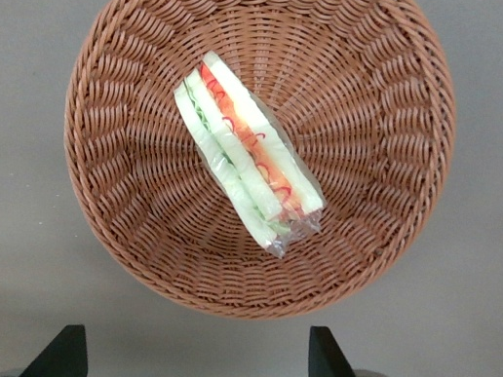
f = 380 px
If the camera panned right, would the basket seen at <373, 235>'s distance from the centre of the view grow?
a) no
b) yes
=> a
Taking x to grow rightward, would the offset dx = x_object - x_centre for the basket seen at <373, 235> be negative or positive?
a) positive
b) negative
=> a
